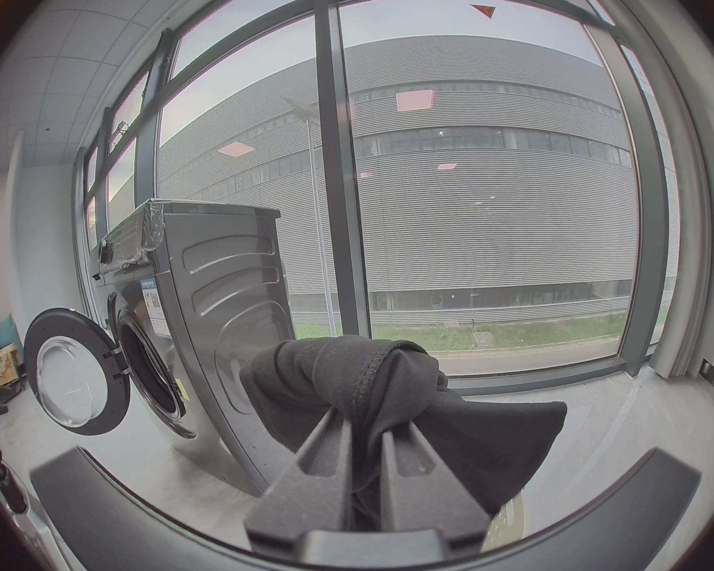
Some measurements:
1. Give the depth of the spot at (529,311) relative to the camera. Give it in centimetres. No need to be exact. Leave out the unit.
72
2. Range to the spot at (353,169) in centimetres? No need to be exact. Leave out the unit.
72
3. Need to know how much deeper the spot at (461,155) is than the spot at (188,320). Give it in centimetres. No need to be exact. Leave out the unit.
32
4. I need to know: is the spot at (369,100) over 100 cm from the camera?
no
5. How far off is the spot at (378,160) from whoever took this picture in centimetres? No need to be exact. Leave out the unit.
70
